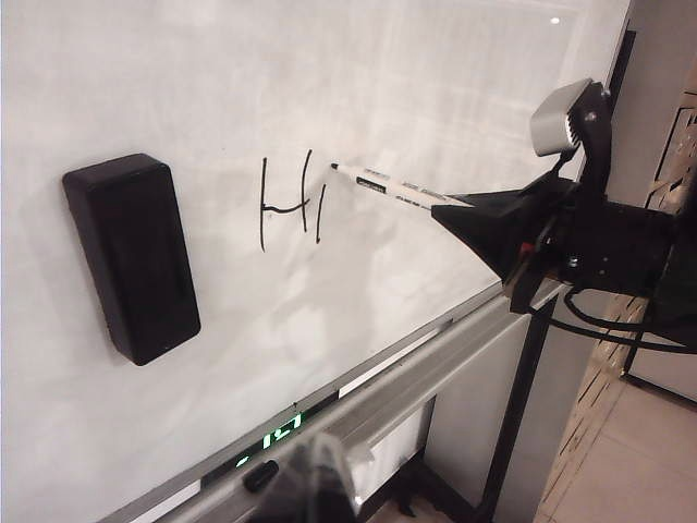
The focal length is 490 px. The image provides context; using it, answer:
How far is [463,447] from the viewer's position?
157.7 centimetres

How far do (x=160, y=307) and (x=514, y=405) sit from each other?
4.143 feet

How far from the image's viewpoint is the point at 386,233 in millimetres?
535

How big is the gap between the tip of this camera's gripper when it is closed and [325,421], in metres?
0.48

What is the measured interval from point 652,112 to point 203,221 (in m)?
0.92

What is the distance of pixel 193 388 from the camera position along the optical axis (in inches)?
15.66

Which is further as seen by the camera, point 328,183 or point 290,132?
point 328,183

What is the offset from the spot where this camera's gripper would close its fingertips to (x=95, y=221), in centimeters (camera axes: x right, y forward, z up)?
(-12.8, 16.5, 5.9)

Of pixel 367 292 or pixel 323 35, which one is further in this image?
pixel 367 292

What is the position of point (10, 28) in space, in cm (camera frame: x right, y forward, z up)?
(-15.6, 22.1, 10.5)

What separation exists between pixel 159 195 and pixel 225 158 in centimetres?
7.0

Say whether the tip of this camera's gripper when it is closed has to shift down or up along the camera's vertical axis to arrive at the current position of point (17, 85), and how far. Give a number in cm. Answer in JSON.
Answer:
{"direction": "up", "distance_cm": 12.1}

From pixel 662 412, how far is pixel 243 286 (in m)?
2.54

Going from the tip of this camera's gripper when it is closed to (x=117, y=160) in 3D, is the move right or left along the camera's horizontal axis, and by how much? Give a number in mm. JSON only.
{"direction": "left", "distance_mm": 125}

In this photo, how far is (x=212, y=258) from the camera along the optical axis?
362mm

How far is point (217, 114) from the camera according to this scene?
1.049ft

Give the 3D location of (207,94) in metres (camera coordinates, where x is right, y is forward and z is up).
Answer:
(-0.093, 0.309, 0.105)

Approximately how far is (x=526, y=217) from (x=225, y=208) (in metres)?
0.21

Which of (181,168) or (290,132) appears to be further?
(290,132)

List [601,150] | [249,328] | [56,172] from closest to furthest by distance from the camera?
1. [56,172]
2. [601,150]
3. [249,328]

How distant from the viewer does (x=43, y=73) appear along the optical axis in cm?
23.8

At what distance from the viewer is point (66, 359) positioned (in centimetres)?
30.4

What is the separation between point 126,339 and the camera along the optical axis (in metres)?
0.30

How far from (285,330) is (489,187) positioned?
1.267 feet

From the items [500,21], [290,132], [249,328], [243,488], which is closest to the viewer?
[290,132]

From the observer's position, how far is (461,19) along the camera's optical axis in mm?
485

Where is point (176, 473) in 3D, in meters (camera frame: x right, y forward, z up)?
(-0.153, 0.421, -0.178)
